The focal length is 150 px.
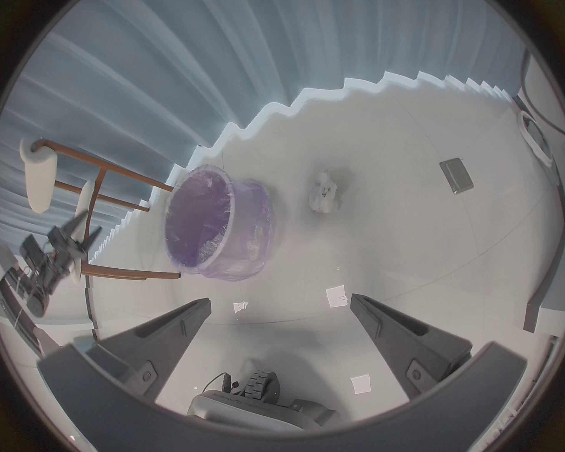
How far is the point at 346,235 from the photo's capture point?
41.1 centimetres

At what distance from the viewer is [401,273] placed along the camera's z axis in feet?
1.114

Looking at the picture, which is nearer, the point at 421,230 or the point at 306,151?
the point at 421,230

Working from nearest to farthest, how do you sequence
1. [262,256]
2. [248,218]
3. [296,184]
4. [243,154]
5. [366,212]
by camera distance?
[248,218] → [262,256] → [366,212] → [296,184] → [243,154]

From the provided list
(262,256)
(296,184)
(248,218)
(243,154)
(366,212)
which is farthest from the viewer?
(243,154)

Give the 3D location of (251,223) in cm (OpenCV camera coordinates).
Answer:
(-5.6, -0.4, 28.0)

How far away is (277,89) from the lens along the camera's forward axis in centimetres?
46.9

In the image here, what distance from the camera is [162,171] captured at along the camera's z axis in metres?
0.689

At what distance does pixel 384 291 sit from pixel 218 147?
877mm

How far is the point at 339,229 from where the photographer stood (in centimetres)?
42.2

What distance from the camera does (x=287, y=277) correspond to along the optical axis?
0.443 metres

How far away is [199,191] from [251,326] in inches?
17.58

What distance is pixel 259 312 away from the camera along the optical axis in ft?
1.471

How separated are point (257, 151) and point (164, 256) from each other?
2.248 ft

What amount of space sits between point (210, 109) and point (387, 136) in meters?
0.706

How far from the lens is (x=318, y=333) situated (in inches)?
14.89

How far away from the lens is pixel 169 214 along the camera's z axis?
330mm

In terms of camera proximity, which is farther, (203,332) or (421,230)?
(203,332)

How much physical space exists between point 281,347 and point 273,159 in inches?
25.43

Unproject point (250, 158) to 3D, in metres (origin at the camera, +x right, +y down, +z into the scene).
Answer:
(-0.125, -0.272, 0.580)

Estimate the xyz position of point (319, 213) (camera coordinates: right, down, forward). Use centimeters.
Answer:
(11.4, -3.7, 45.0)
